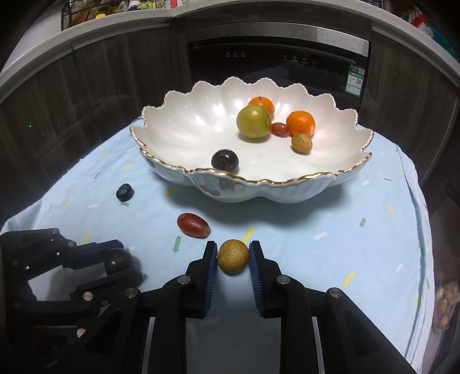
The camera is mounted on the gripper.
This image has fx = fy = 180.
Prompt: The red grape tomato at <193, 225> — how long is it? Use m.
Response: 0.031 metres.

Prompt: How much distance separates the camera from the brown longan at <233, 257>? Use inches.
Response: 4.4 inches.

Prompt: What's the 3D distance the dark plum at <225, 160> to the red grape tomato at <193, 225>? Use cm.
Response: 7.4 centimetres.

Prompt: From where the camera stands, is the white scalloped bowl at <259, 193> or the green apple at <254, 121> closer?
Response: The white scalloped bowl.

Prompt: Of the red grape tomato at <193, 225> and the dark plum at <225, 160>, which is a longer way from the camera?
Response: The dark plum.

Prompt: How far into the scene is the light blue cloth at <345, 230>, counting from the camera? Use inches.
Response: 5.5 inches.

